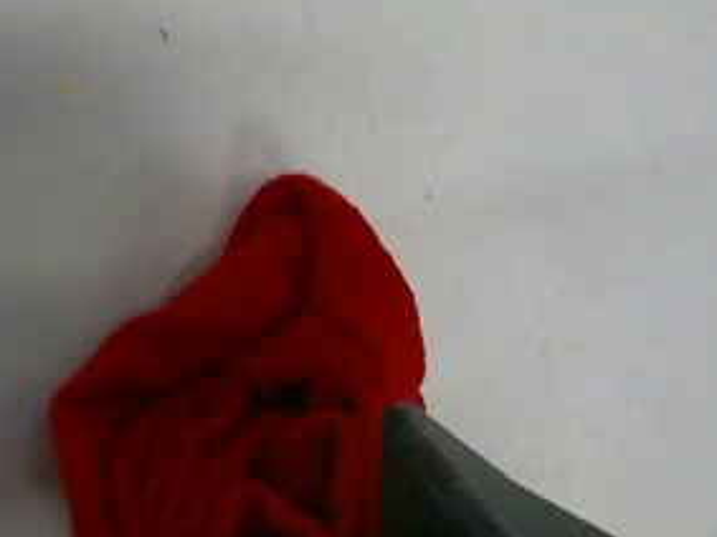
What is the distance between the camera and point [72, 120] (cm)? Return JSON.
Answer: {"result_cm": 17.4}
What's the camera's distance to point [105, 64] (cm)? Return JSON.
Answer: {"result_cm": 17.7}
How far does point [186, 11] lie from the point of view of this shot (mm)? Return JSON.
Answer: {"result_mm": 188}
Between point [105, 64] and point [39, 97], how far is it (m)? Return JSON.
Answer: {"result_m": 0.015}
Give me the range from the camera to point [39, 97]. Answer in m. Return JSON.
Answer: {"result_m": 0.169}
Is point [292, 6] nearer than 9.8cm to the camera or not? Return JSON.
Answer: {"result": false}
